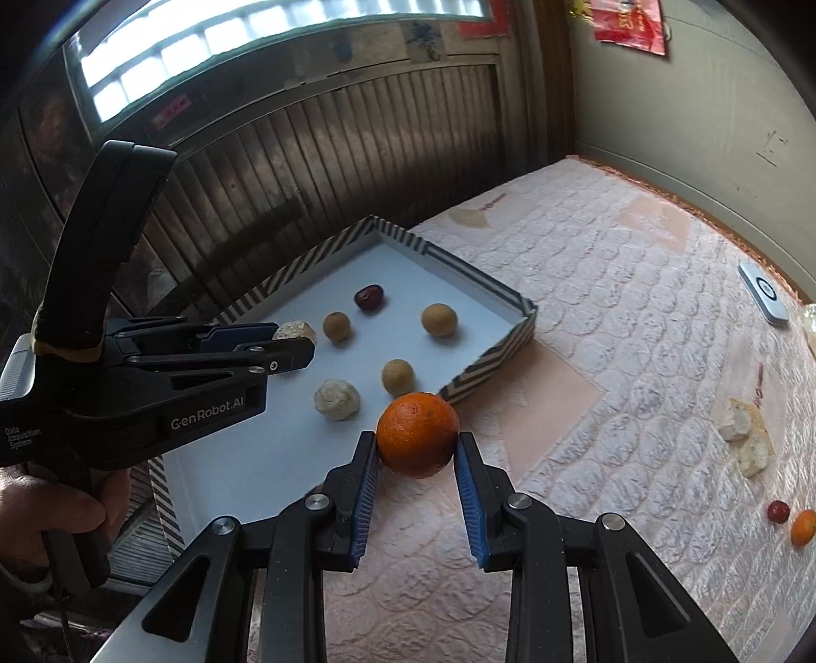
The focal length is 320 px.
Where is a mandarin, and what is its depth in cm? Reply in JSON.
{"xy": [417, 429], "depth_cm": 10.9}
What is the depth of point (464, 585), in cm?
14.8
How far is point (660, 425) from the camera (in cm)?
17.3
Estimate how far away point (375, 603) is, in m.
0.150
